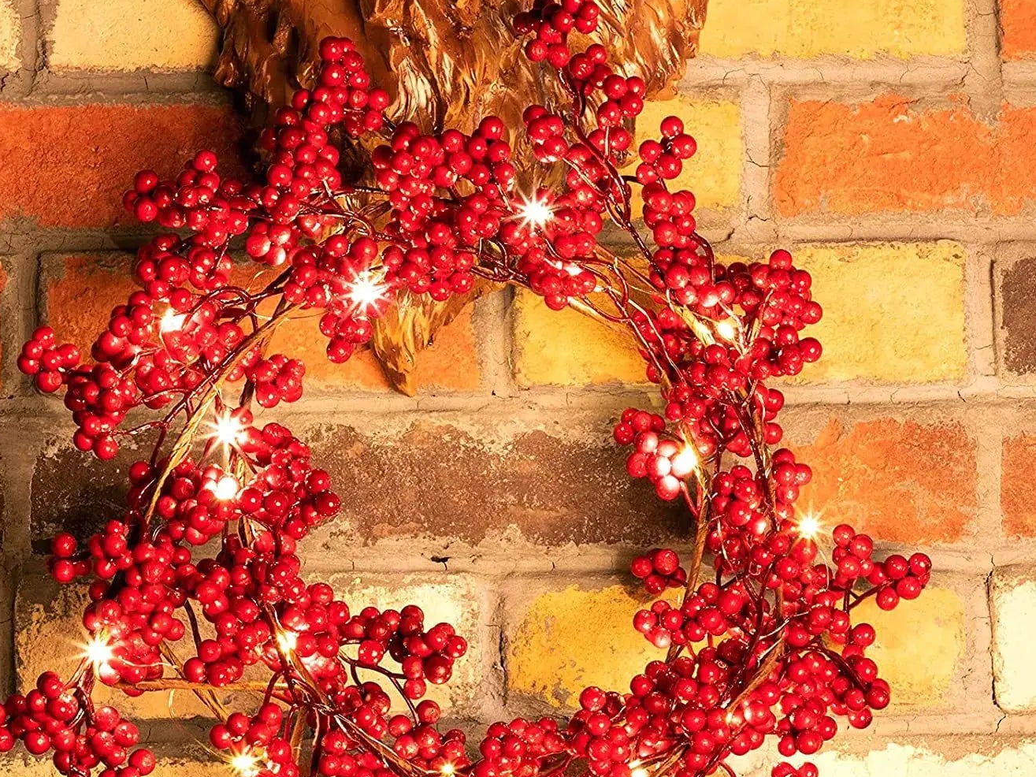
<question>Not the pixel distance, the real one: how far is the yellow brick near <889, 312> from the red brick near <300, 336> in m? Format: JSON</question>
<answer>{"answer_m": 0.287}</answer>
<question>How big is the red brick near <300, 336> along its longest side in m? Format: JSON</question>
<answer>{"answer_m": 0.214}</answer>
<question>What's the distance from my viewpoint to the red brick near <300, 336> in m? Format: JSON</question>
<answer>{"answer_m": 0.964}</answer>
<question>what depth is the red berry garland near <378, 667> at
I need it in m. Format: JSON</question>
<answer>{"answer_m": 0.894}</answer>
